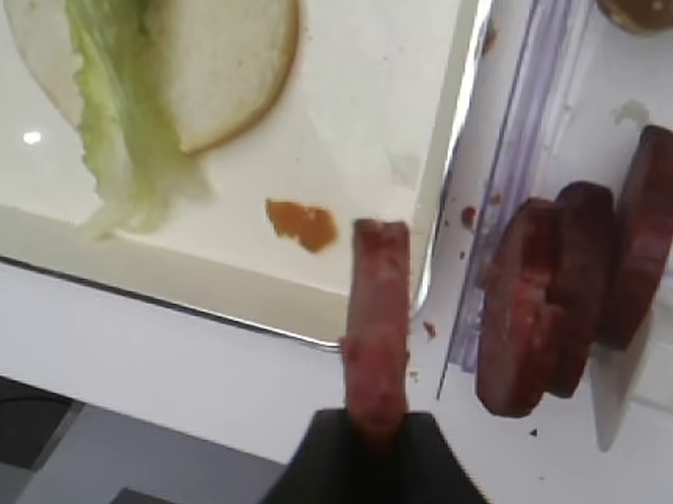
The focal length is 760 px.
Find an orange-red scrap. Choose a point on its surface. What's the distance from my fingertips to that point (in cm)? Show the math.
Where the fingertips would meet: at (375, 472), depth ≈ 11.9 cm
Orange-red scrap: at (298, 223), depth ≈ 25.4 cm
Ahead = object depth - fingertip depth = 25.4 - 11.9 = 13.5 cm
Right of the fingertips ≈ -2.6 cm
Down from the fingertips ≈ -4.6 cm
Total distance = √(ahead² + right² + down²) = √(13.5² + (-2.6)² + (-4.6)²) = 14.5 cm
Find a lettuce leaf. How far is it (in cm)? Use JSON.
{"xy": [107, 52], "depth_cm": 21.3}
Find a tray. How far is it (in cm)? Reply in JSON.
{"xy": [456, 99], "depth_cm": 23.3}
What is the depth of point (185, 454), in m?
0.557
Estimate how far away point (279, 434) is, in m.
0.281
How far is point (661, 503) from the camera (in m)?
0.255
